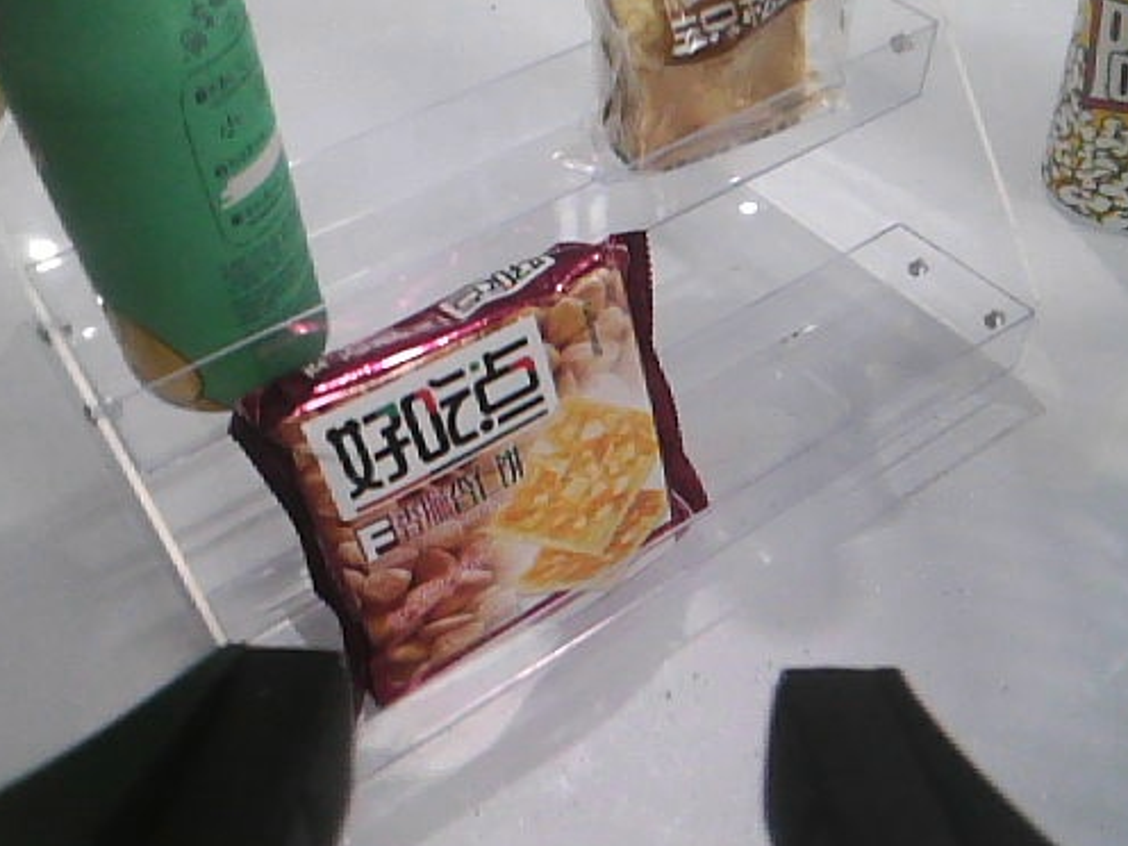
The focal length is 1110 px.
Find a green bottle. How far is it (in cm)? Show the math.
Location: (130, 80)
Opposite edges: (55, 206), (279, 147)
Span in pixels = sqrt((279 - 55)^2 + (206 - 147)^2) = 232 px
Physical span ≈ 6.2 cm
Depth = focal length * physical span / span in pixels = 1110 * 6.2 / 232 = 29.7 cm
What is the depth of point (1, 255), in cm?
57.7
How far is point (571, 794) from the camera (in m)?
0.376
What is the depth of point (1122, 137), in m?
0.513
